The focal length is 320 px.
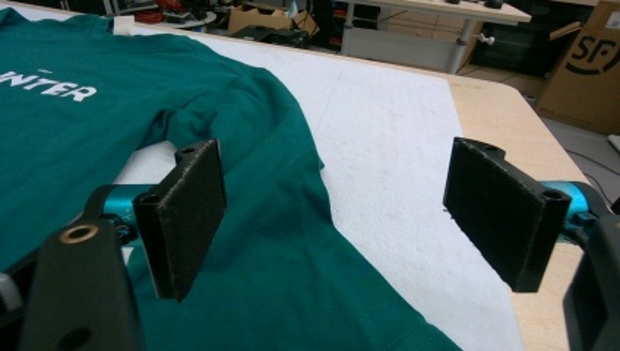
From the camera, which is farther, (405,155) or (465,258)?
(405,155)

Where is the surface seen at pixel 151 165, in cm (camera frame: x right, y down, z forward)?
(-10.4, -0.6, 20.7)

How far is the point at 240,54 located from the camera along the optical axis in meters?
0.391

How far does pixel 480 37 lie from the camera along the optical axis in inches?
66.33

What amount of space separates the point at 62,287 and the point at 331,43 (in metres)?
2.553

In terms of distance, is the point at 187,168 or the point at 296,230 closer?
the point at 187,168

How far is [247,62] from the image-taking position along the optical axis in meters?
0.372

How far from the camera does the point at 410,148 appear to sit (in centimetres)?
25.0

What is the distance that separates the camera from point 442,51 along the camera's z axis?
1653 millimetres

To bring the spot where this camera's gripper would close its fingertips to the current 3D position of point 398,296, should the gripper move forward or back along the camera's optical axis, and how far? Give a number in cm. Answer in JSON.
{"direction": "forward", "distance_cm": 2.8}

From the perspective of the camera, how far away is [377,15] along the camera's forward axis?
7.256ft

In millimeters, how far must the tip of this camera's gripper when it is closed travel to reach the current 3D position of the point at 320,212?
59

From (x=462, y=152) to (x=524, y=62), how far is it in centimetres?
215.4

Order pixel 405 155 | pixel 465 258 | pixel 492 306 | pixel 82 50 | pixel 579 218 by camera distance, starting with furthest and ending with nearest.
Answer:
pixel 82 50 > pixel 405 155 > pixel 465 258 > pixel 492 306 > pixel 579 218

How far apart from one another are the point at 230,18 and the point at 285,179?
2419 mm

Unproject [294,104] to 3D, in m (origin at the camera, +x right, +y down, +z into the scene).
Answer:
(-0.012, -0.058, 0.263)

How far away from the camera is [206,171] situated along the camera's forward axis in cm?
9.6

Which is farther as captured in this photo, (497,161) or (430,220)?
(430,220)

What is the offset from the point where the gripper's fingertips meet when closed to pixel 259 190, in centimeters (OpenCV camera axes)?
(-3.5, 0.2, 5.1)

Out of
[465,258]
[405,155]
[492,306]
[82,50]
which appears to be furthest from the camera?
[82,50]

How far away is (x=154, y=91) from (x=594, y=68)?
6.534ft

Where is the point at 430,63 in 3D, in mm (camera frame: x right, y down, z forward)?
(647, -596, 1694)

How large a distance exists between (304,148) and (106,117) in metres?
0.154

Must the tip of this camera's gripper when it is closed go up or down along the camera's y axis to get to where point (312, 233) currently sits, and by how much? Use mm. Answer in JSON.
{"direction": "down", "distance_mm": 24}

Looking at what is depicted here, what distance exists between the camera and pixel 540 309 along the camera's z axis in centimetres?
15.0

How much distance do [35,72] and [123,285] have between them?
346mm

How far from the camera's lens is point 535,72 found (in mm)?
1803
